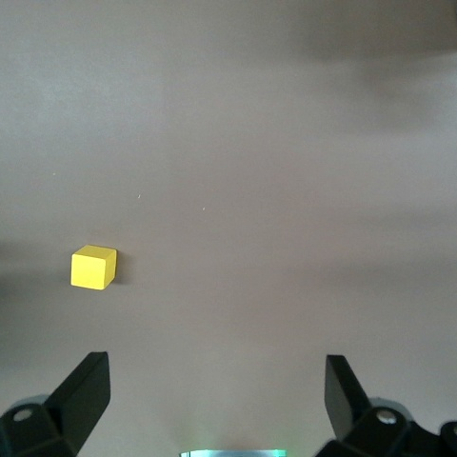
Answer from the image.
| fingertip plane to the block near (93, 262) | 368 mm |
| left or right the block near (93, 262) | left |
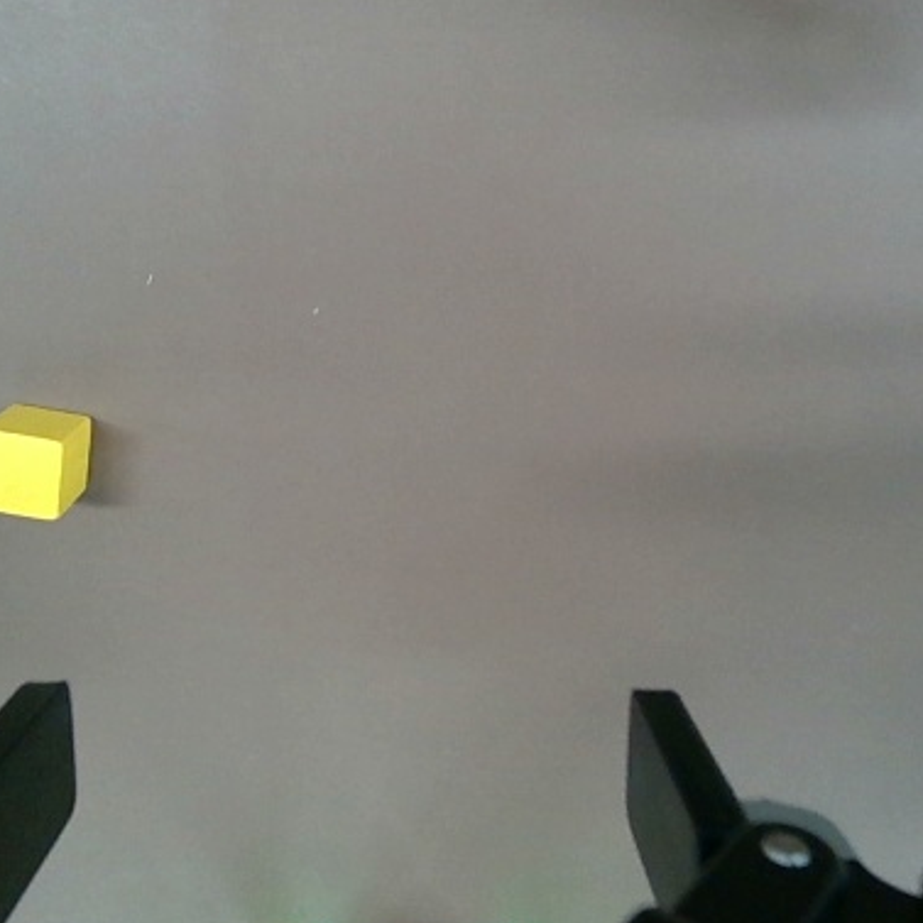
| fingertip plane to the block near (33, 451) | 366 mm |
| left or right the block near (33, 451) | left |
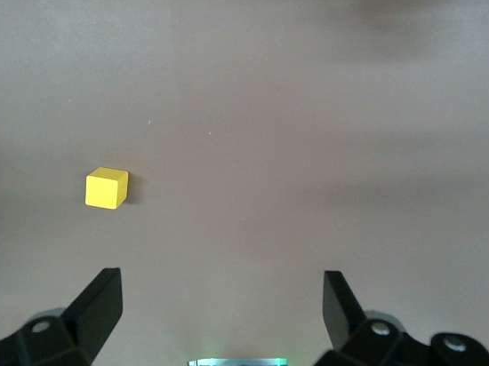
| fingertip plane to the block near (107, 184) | 366 mm |
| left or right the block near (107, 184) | left |
